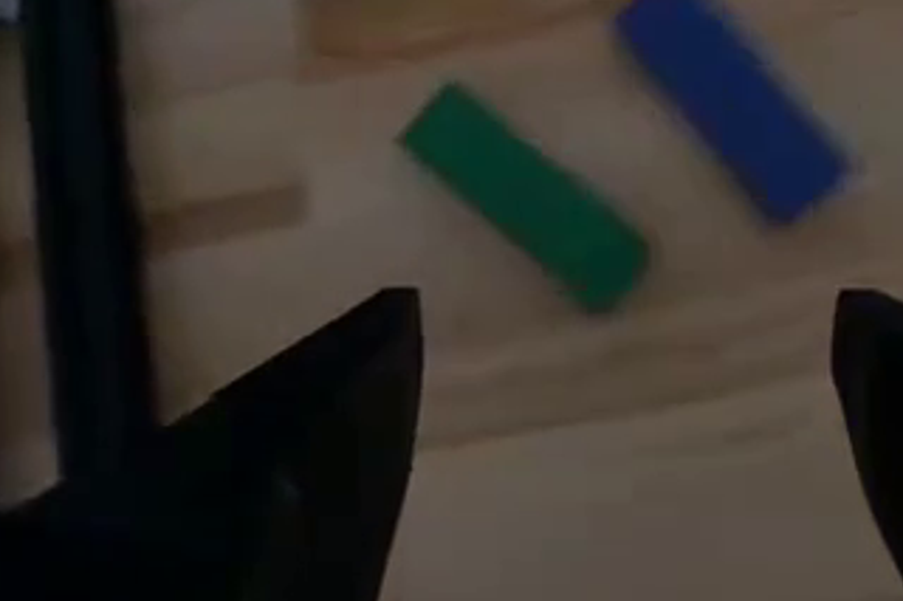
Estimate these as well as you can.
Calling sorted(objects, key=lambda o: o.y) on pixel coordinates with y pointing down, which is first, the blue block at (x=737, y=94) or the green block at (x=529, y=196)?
the blue block
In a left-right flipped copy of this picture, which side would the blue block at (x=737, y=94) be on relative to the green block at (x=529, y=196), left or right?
left
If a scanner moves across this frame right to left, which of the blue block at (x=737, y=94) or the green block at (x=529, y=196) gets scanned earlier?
the blue block
